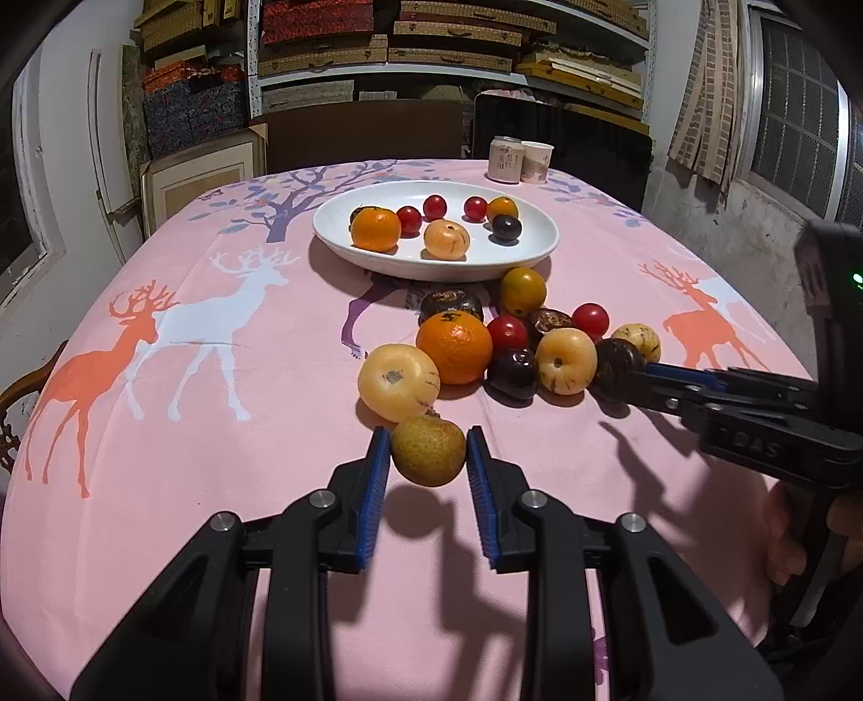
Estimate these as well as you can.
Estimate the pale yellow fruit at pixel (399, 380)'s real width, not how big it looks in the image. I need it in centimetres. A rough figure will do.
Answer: 4 centimetres
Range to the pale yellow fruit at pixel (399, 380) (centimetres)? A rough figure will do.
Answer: 16 centimetres
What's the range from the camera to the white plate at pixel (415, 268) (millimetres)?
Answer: 243 millimetres
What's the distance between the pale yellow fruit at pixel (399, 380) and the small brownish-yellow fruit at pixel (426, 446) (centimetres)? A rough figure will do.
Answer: 6 centimetres
